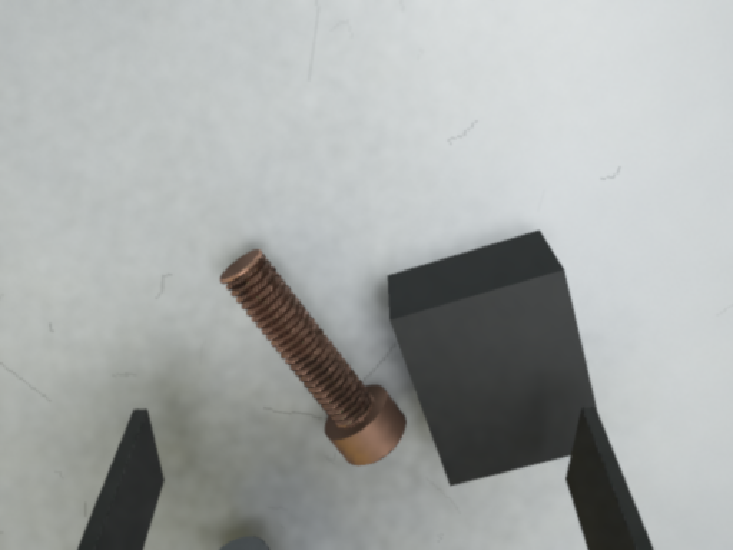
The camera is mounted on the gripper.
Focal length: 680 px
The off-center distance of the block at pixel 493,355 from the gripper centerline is 2.8 cm to the right.
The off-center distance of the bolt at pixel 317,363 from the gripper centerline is 1.1 cm to the left.
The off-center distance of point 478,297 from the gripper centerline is 2.4 cm to the right.
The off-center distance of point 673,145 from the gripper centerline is 6.9 cm to the right.
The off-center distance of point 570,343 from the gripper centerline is 4.4 cm to the right.
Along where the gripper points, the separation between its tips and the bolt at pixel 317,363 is 2.3 cm.
